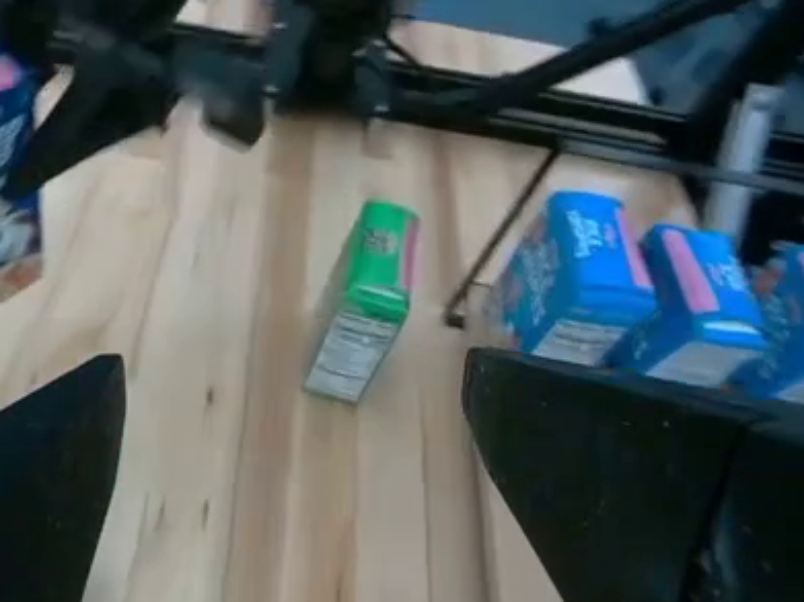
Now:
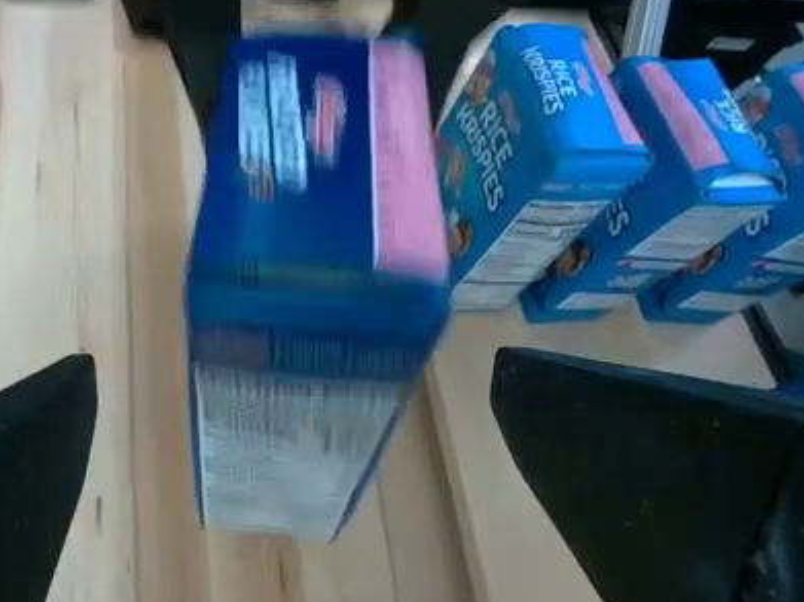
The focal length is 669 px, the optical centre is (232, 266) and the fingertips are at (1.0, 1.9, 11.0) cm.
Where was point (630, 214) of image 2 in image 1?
[649, 344]
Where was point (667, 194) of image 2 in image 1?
[674, 330]
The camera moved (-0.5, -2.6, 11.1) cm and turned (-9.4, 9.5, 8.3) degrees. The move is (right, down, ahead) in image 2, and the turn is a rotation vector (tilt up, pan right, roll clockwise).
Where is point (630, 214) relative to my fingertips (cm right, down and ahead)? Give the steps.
Same point in image 1: (649, 344)
Lens distortion: small
Without the rotation = (649, 344) rotated by (9.4, -9.5, -8.3) degrees = (507, 184)
Disparity in x = 507 - 630 = -123 px
Pixels from centre = 507 - 232 = 275 px
Depth = (focal length * move right - pixels from centre * move ahead) / disparity = (669 * (-0.5) - 275 * 11.1) / (-123) = (-334.5 - 3052.5) / (-123) = -3387 / (-123) = 27.5 cm
Right of the camera ~ 16.6 cm
Down from the camera ~ -2.2 cm
Offset = (right, down, depth) - fingertips = (16.6, -2.2, 27.5) - (1.0, 1.9, 11.0) = (15.6, -4.1, 16.5) cm
Between the fingers? no
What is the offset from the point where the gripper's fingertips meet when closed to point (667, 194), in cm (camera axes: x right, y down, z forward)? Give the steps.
Same point in image 1: (674, 330)
Lens distortion: small
Without the rotation = (674, 330) rotated by (9.4, -9.5, -8.3) degrees = (528, 168)
Disparity in x = 528 - 667 = -139 px
Pixels from centre = 528 - 232 = 296 px
Depth = (focal length * move right - pixels from centre * move ahead) / disparity = (669 * (-0.5) - 296 * 11.1) / (-139) = (-334.5 - 3285.6) / (-139) = -3620.1 / (-139) = 26.0 cm
Right of the camera ~ 17.1 cm
Down from the camera ~ -2.9 cm
Offset = (right, down, depth) - fingertips = (17.1, -2.9, 26.0) - (1.0, 1.9, 11.0) = (16.1, -4.8, 15.0) cm
Between the fingers? no
